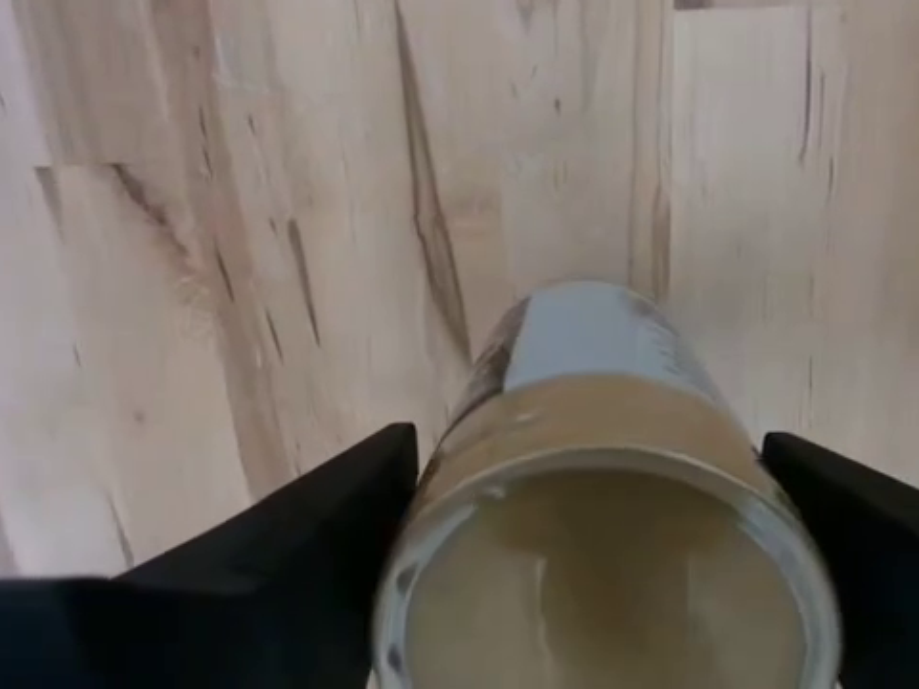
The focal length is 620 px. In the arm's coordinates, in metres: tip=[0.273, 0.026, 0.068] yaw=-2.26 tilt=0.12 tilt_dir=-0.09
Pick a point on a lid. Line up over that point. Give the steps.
Lid: pixel (602, 573)
Going straight down, the gripper lands at: (596, 455)
Gap right in the picture ≈ 0.000 m
Gap up in the picture ≈ 0.000 m
Picture right, in the arm's axes = (cos(yaw), sin(yaw)) = (cos(-2.26), sin(-2.26)) = (-0.636, -0.772)
Picture up, in the arm's axes = (-sin(yaw), cos(yaw)) = (0.772, -0.636)
Move = gap right × picture right + gap up × picture up = 0.000 × (-0.636, -0.772) + 0.000 × (0.772, -0.636) = (0.000, 0.000) m
New position = tip + move = (0.273, 0.026) + (0.000, 0.000) = (0.273, 0.026) m
Distance to move = √(0.000² + 0.000²) = 0.000 m
Lined up already (within 0.02 m)? 0.000 < 0.02, so yes
